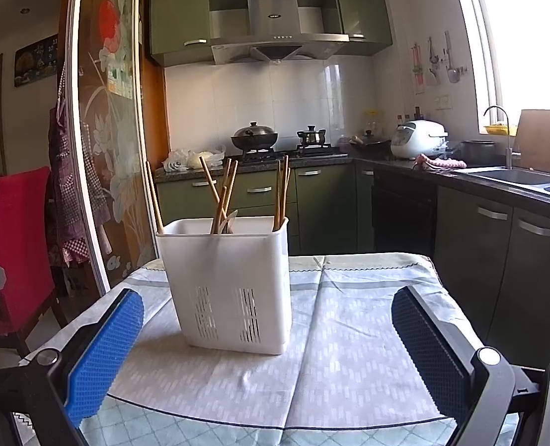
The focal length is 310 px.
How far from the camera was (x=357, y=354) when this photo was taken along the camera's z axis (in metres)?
0.330

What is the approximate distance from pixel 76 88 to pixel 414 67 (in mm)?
2045

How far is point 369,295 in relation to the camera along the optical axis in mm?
453

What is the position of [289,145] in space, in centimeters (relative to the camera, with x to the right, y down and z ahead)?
(11.5, -61.3, 236.0)

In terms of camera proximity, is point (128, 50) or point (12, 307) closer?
point (12, 307)

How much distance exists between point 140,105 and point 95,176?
76.1 cm

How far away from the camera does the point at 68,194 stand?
3.604 feet

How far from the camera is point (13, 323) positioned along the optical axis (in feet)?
2.553

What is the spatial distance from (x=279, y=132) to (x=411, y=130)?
1119mm

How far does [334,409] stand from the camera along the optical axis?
0.835 ft

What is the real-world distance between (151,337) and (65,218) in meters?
1.074

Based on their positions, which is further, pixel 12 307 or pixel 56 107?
pixel 56 107

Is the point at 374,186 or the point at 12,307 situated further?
the point at 374,186

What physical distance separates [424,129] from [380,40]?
91.2 cm

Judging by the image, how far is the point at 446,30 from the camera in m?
1.371

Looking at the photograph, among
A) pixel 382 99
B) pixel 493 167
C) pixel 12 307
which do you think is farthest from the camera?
pixel 382 99

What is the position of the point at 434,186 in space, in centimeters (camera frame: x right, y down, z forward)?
(62.7, -13.6, 108.2)

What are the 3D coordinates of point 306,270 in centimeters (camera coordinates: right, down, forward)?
(5.9, 8.9, 56.7)

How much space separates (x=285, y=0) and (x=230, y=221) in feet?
7.066

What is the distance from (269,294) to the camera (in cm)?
31.8

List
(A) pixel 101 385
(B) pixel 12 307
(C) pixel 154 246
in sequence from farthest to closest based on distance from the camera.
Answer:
(C) pixel 154 246 > (B) pixel 12 307 > (A) pixel 101 385

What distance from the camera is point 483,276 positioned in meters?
0.828

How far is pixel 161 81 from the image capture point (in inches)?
81.78
